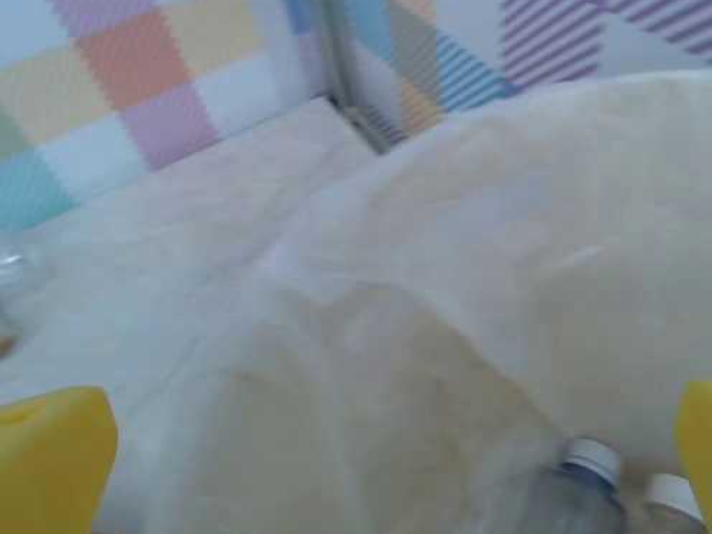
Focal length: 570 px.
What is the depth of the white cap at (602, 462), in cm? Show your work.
Physical size: about 3.0 cm
Edge pixels: (570, 447), (621, 471)
Size in the image = sqrt((621 - 570)^2 + (471 - 447)^2) = 56 px
Distance = focal length * physical size / size in the image = 570 * 3.0 / 56 = 30.5 cm
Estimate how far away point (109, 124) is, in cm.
60.6
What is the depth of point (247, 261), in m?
0.538
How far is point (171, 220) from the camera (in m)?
0.589
